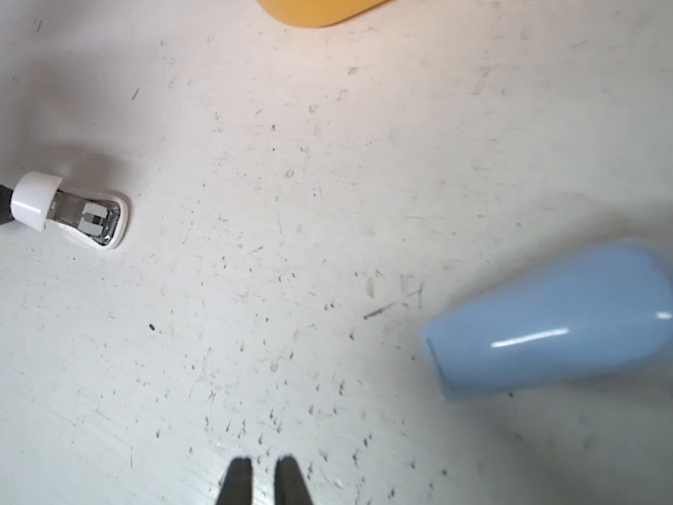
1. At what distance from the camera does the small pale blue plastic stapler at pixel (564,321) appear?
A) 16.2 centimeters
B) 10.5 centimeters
B
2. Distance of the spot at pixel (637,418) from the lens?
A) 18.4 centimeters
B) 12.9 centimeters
B
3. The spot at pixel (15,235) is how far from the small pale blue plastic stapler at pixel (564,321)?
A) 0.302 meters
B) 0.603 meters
A
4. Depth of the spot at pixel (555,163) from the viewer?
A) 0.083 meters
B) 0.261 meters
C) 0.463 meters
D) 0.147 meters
D
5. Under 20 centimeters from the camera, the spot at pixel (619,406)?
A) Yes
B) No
A
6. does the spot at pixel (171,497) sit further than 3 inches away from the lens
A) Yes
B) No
A
